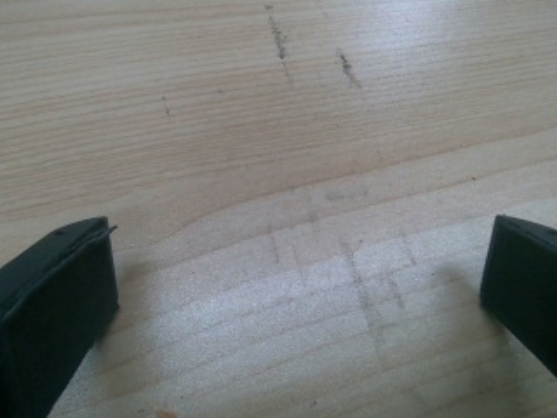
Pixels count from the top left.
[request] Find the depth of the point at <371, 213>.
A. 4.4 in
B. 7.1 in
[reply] A
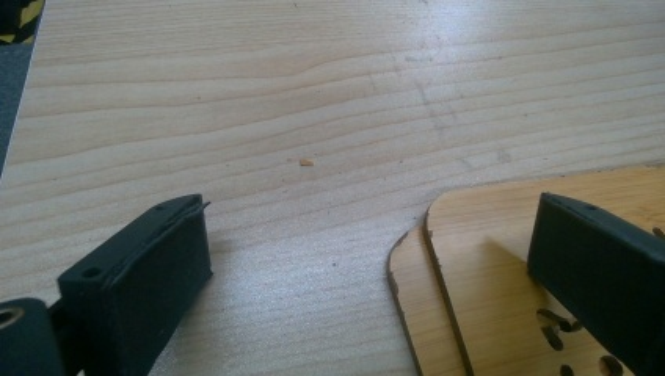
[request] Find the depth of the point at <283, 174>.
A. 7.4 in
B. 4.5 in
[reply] B
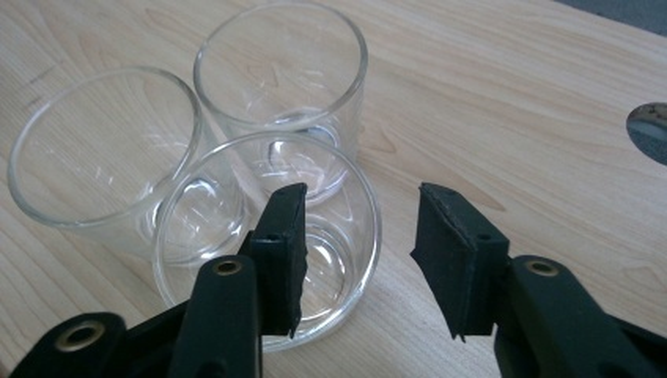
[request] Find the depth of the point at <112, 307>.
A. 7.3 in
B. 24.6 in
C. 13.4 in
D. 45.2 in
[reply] A
